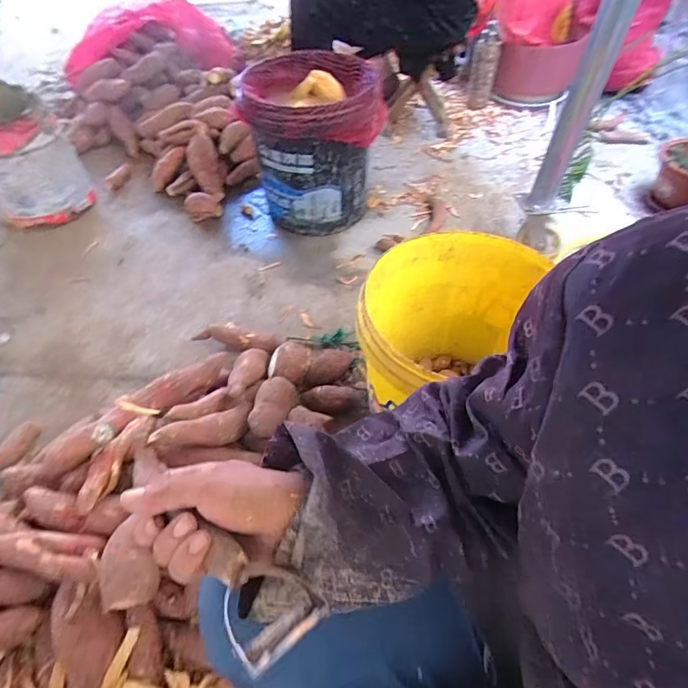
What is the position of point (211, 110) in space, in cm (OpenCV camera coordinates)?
(-45.9, -80.6, 145.8)

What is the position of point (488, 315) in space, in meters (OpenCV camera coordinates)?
(0.263, -0.052, 0.767)

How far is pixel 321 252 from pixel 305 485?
96.4 cm

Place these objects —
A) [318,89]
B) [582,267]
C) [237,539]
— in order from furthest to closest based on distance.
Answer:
[318,89]
[237,539]
[582,267]

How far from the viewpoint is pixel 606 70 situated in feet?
2.658

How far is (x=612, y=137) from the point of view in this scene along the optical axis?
61.20 inches

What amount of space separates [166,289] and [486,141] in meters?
1.277

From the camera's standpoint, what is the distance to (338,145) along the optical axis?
1.021 m

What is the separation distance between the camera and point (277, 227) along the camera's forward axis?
49.28 inches

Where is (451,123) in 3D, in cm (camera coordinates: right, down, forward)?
(42.6, -87.0, 166.6)

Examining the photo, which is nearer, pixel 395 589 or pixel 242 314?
pixel 395 589

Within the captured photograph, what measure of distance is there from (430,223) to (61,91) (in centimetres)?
200.8

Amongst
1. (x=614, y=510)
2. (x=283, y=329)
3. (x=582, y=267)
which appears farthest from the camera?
(x=283, y=329)

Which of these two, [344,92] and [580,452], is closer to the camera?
[580,452]

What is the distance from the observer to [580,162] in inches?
41.46

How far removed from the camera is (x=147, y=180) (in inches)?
56.04

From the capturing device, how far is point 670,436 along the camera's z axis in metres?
0.160

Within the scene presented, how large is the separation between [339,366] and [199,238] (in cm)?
64.6

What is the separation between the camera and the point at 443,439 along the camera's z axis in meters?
0.315

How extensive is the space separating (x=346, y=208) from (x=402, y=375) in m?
0.811

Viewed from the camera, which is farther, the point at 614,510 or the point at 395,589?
the point at 395,589

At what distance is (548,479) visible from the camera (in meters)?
0.189

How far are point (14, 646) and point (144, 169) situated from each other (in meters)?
1.355
